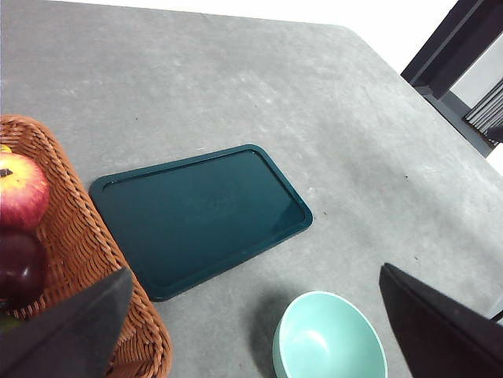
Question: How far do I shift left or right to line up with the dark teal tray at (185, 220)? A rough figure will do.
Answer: left 4in

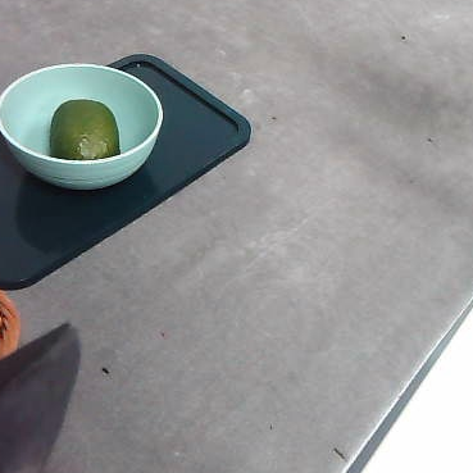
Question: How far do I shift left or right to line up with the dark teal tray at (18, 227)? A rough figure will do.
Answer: left 8in

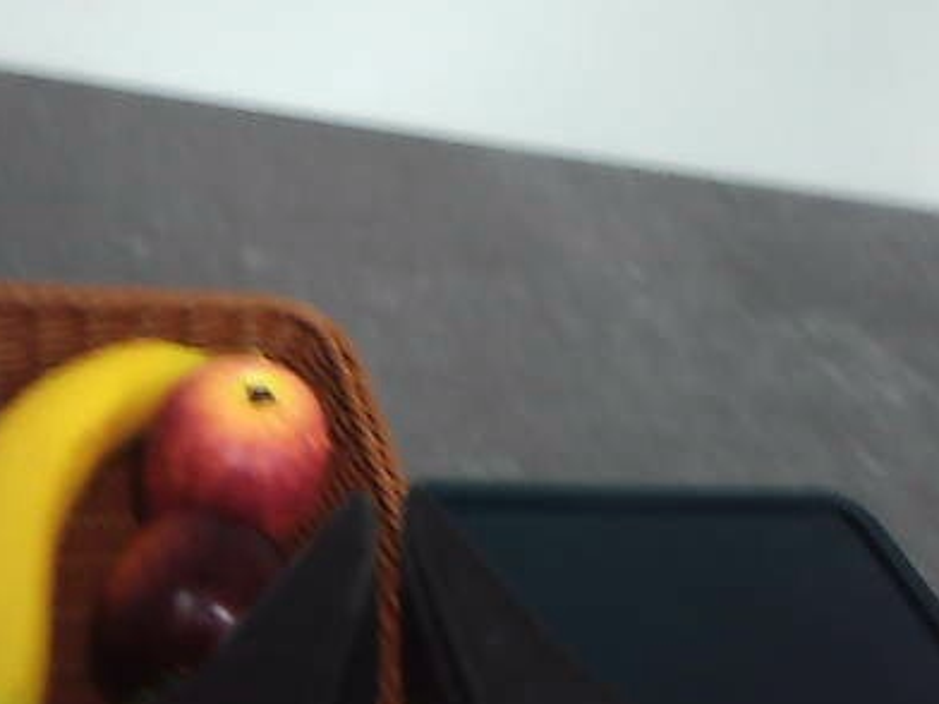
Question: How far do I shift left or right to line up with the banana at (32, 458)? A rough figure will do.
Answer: left 5in

